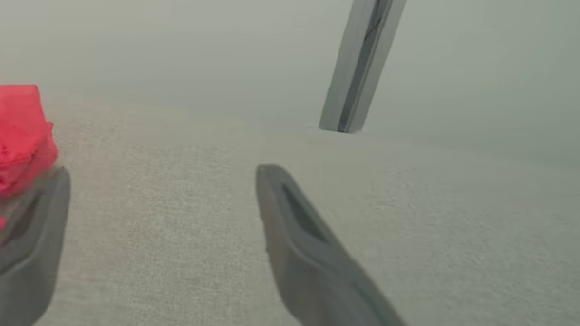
Which has the larger distance to the camera, the surface at 32,117 or the surface at 455,135?
The surface at 455,135.
Depth estimate for the surface at 489,322, please. A rough figure will do.
About 28 cm.
Say whether the surface at 549,279 is located less than 60 cm from the camera that shot this. True or false?
True.
I'd like the distance from the camera to the surface at 179,72. A rough figure will do.
About 73 cm.
What's the camera depth reading for the surface at 222,244? A rough figure will do.
About 28 cm.
what is distance of the surface at 164,258 to the camera
A rough figure will do.
About 26 cm.
what's the real distance the surface at 179,72 to the surface at 32,117
A rough figure will do.
About 47 cm.
Tell me how far it is between the surface at 549,279 and the surface at 455,135. A rough figure will do.
About 50 cm.
